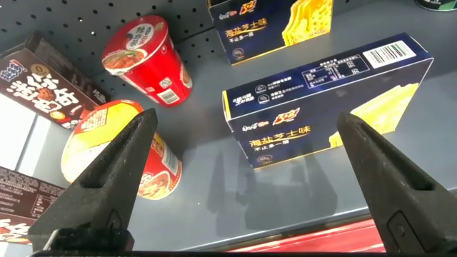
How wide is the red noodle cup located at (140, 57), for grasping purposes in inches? About 3.1 inches
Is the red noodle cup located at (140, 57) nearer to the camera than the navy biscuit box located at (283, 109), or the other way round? The navy biscuit box
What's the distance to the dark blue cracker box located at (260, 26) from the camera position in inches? About 13.0 inches
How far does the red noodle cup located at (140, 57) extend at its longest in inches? About 4.8 inches
